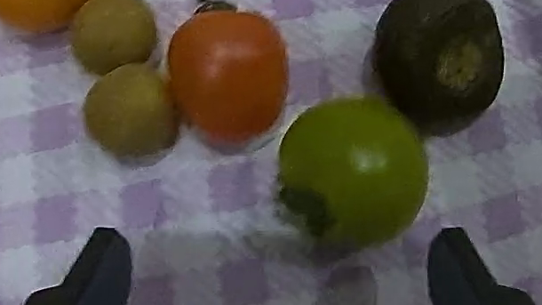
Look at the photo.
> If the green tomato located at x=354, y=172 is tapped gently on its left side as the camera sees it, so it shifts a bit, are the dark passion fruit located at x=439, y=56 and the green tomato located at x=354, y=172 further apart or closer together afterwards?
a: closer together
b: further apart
a
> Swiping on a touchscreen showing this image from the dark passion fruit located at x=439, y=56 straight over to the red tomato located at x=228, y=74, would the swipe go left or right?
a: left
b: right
a
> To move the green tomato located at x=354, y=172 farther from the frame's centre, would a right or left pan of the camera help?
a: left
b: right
a
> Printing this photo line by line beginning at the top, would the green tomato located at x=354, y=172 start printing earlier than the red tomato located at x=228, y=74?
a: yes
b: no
b
